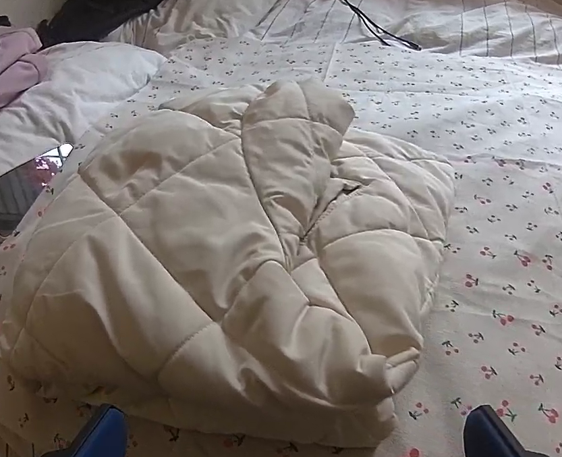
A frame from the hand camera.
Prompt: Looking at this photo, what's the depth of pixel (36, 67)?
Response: 542 mm

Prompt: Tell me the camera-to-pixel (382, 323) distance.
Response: 206 mm

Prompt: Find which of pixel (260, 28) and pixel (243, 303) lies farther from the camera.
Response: pixel (260, 28)

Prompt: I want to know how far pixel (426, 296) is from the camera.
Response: 243 mm

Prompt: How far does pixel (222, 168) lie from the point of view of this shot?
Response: 271 mm

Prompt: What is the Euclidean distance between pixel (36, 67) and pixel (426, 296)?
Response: 630 mm

